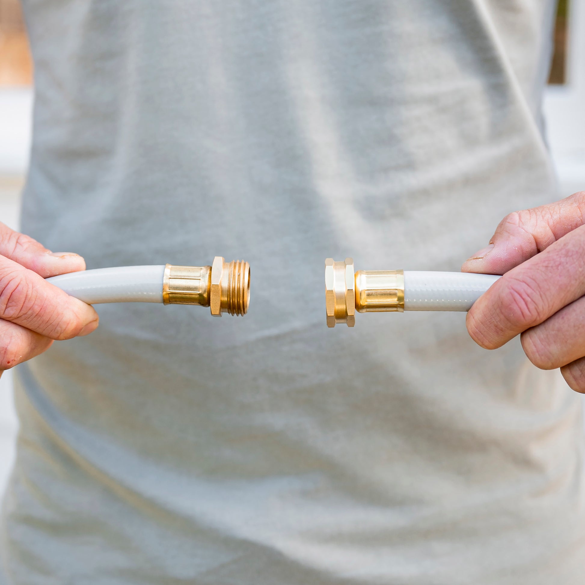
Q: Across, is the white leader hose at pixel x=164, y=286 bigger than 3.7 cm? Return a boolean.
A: false
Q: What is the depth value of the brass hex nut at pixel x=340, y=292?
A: about 39.1 cm
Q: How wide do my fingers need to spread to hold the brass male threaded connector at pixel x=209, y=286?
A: about 2.9 cm
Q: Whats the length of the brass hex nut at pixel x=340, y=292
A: about 2.9 cm
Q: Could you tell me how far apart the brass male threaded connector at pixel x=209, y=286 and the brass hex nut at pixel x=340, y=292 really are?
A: about 6.6 cm
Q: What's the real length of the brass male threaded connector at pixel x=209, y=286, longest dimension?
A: about 4.3 cm
